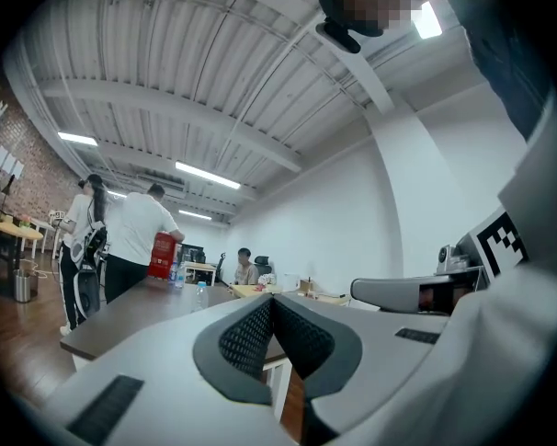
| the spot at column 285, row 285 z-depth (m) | 1.46 |
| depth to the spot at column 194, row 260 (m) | 4.88 |
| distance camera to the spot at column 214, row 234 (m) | 5.15 |
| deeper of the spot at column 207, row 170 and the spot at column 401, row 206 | spot at column 207, row 170 |
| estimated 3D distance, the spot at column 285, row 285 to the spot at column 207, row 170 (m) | 2.21 |
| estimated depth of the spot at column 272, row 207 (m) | 3.23 |
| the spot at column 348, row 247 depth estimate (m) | 1.59 |
